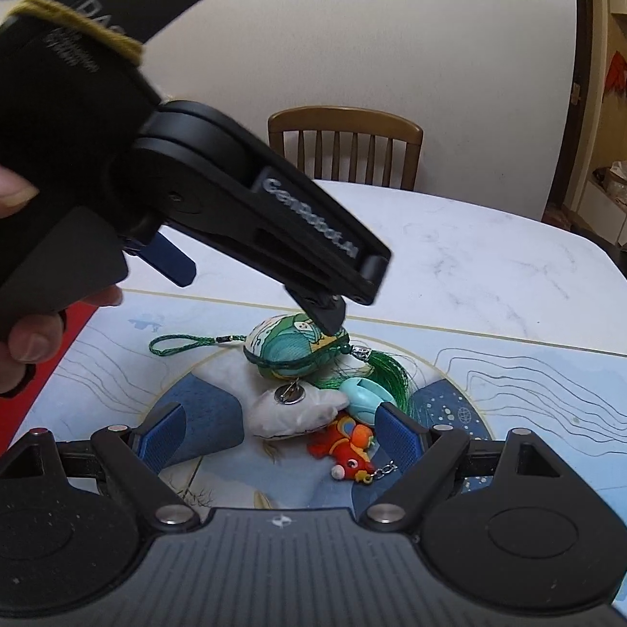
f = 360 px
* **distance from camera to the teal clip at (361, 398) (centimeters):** 20.2
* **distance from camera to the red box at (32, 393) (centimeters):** 23.1
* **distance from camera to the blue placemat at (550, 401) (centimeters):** 21.7
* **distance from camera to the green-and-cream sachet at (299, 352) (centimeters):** 19.9
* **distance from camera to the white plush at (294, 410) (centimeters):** 19.2
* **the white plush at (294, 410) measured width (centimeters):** 3.0
